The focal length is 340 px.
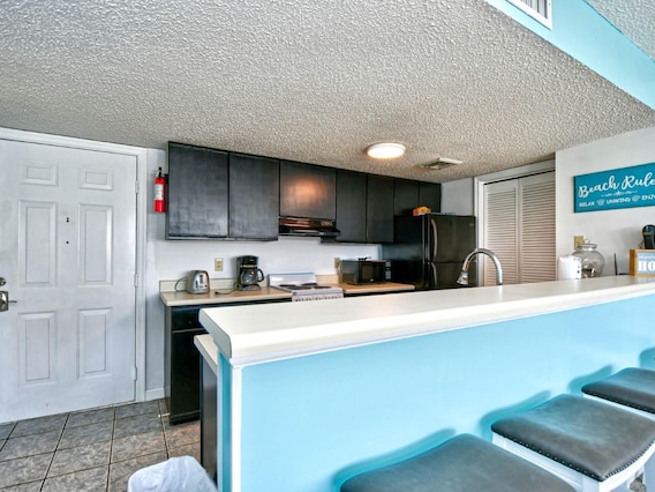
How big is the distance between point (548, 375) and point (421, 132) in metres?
1.73

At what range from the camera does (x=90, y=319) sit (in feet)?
8.87

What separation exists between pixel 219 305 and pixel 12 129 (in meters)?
1.96

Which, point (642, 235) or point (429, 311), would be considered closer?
point (429, 311)

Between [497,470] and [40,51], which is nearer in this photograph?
[497,470]

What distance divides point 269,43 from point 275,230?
6.30 feet

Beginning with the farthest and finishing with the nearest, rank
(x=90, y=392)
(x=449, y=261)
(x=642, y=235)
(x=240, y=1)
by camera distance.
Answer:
(x=449, y=261) > (x=90, y=392) > (x=642, y=235) > (x=240, y=1)

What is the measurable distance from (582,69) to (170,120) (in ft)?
7.76

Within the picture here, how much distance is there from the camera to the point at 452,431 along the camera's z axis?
1.10m

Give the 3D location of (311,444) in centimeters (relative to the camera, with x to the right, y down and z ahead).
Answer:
(-4, 49, 84)

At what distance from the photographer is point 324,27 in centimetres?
131

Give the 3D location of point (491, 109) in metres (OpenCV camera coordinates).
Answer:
(1.00, -0.83, 2.05)

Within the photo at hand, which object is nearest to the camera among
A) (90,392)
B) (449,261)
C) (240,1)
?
(240,1)

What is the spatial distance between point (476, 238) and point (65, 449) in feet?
13.2

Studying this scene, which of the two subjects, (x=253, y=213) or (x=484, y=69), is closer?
(x=484, y=69)

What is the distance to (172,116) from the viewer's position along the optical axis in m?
2.18

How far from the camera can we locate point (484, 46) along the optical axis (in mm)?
1420

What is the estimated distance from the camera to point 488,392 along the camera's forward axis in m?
1.20

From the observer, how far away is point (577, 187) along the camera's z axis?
106 inches

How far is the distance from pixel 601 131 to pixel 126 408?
416cm

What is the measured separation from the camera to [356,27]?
1313mm

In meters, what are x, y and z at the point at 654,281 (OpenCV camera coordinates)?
(1.76, 0.19, 1.81)

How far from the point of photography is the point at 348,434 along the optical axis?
0.89m
